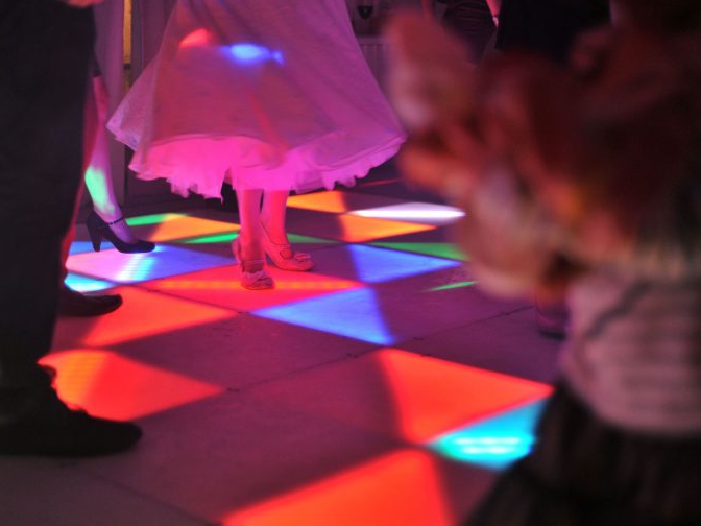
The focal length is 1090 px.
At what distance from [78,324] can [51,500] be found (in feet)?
3.49

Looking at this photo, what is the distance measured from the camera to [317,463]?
6.16ft

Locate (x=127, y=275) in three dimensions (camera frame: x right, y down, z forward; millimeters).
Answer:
(-671, 36, 3287)

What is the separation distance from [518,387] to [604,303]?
141 centimetres

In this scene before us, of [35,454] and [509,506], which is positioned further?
[35,454]

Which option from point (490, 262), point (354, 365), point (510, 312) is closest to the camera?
point (490, 262)

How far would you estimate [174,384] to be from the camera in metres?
2.30

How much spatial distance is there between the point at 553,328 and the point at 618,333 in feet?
5.81

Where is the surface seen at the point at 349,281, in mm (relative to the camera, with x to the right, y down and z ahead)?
(-2, 54, 3244)

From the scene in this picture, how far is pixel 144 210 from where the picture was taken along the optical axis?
4.44 m

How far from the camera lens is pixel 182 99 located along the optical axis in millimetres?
2985

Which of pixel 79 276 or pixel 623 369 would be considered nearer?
pixel 623 369

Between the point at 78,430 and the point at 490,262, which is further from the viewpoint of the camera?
the point at 78,430

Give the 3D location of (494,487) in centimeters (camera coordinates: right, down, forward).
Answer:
(13, 21, 101)

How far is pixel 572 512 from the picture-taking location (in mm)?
911

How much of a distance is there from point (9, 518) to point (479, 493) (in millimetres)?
738

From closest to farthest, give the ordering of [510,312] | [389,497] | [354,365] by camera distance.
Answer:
[389,497]
[354,365]
[510,312]

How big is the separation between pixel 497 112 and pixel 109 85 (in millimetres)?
3171

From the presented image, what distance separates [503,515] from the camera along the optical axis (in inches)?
37.7

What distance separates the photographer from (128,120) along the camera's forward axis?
10.7 feet

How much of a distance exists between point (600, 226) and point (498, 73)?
15 cm

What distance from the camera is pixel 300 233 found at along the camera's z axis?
13.1 feet

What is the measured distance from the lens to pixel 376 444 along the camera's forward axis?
1.97m
